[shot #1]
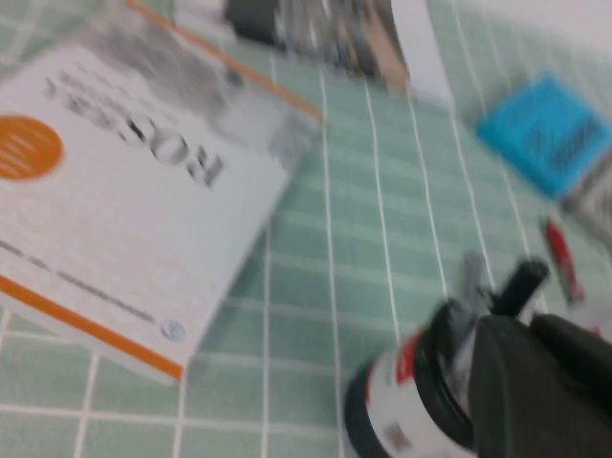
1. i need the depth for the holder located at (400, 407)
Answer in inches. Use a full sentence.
The holder located at (400, 407) sits 11.1in from the camera.
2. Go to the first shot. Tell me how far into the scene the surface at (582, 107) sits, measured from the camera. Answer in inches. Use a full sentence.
The surface at (582, 107) sits 25.1in from the camera.
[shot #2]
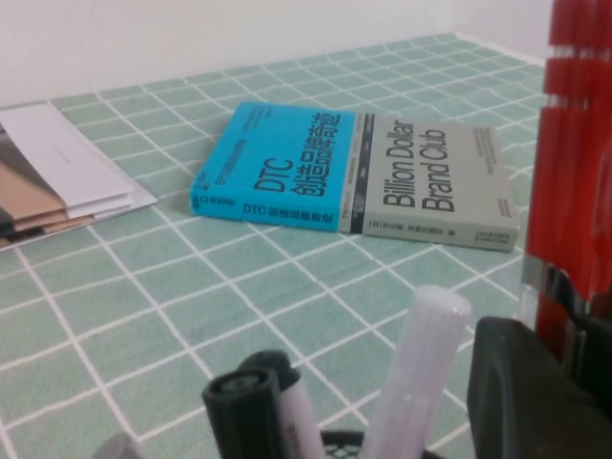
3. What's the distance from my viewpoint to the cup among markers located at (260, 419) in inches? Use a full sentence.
In camera coordinates, the cup among markers located at (260, 419) has a depth of 6.2in.
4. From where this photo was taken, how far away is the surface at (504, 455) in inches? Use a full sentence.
Relative to the camera, the surface at (504, 455) sits at a depth of 2.7in.
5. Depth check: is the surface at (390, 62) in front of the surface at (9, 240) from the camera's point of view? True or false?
False.
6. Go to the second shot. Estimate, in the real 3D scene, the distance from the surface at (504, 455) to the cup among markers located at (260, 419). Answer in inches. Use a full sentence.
The vector from the surface at (504, 455) to the cup among markers located at (260, 419) has a length of 3.8in.
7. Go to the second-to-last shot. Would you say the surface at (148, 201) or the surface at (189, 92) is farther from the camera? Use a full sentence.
Comparing the surface at (148, 201) with the surface at (189, 92), the object at greater depth is the surface at (189, 92).
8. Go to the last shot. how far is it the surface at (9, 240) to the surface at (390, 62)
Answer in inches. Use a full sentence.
Measured point to point, the surface at (9, 240) and the surface at (390, 62) are 21.4in apart.
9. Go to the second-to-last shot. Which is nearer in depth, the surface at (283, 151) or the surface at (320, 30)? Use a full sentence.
Depth-wise, of the surface at (283, 151) and the surface at (320, 30), the nearer is the surface at (283, 151).
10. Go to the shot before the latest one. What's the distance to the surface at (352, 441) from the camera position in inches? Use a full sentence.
The z-distance from the camera to the surface at (352, 441) is 13.2in.
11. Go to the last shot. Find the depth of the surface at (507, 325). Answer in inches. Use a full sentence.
Seen from the camera, the surface at (507, 325) lies at a depth of 4.3in.
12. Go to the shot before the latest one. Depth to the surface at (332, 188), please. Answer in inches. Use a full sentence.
Judging by eye, the surface at (332, 188) is 17.5in from the camera.
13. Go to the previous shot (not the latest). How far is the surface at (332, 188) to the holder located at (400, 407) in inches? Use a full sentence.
The real-world distance between the surface at (332, 188) and the holder located at (400, 407) is approximately 8.0in.
